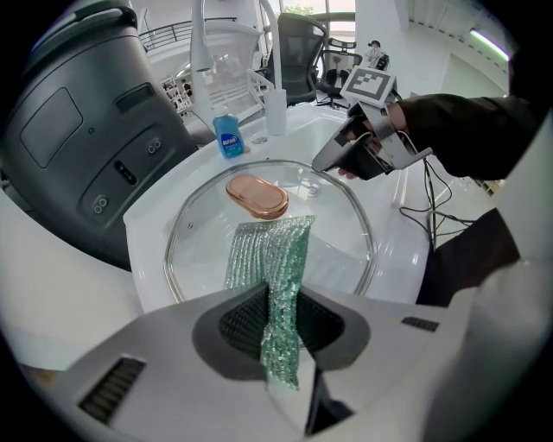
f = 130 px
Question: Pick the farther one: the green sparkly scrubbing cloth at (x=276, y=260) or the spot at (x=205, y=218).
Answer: The spot at (x=205, y=218), it's more distant.

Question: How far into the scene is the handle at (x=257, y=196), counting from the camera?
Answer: It's about 12.3 centimetres away.

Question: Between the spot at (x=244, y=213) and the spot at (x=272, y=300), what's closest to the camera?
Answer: the spot at (x=272, y=300)

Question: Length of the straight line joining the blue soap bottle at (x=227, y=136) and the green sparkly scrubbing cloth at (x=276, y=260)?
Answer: My estimate is 26.7 centimetres.

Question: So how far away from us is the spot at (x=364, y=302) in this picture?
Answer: The camera is 6.2 centimetres from the spot at (x=364, y=302).

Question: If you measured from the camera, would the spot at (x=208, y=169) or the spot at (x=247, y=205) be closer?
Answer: It's the spot at (x=247, y=205).

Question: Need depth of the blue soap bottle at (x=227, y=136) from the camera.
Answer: It's roughly 23.5 centimetres from the lens.

